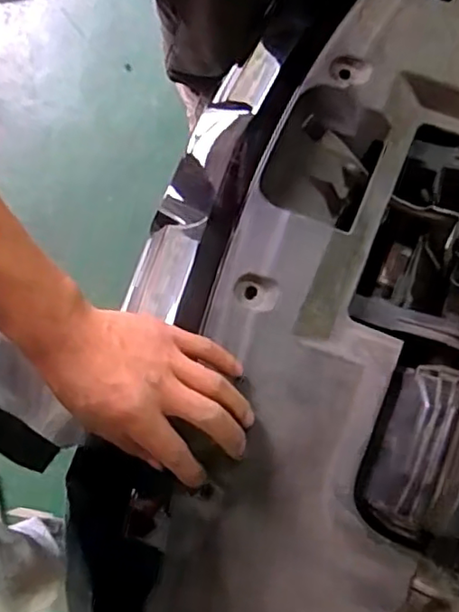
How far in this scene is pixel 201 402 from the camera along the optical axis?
1.366 ft

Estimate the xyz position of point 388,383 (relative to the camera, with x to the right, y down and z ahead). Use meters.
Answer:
(0.122, 0.060, 0.458)

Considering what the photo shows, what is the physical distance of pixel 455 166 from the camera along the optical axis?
52.7 cm

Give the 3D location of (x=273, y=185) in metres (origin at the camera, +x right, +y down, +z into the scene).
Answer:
(0.041, -0.107, 0.553)

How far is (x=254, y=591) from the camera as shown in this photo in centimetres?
42.3

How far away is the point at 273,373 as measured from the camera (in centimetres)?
46.7

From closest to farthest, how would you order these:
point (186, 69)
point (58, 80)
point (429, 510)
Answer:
point (429, 510) → point (186, 69) → point (58, 80)

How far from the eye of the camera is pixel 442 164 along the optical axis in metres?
0.531

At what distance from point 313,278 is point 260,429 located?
12.7 centimetres

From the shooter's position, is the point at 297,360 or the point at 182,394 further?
the point at 297,360

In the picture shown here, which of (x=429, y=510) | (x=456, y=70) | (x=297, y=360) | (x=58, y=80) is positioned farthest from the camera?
(x=58, y=80)

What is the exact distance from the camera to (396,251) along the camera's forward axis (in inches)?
23.46

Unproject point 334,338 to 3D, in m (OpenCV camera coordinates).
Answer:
(0.088, 0.028, 0.496)

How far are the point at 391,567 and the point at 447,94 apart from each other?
0.388m

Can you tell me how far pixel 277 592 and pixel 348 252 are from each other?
0.267 metres

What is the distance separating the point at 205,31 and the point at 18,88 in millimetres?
784

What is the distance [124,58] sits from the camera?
4.866ft

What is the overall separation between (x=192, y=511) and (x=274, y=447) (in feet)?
0.253

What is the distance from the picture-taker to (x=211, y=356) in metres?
0.454

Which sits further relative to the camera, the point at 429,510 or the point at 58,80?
the point at 58,80

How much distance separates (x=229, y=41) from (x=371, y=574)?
0.721 metres

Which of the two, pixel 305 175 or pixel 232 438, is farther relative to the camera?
pixel 305 175

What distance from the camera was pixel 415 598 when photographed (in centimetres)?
43.9
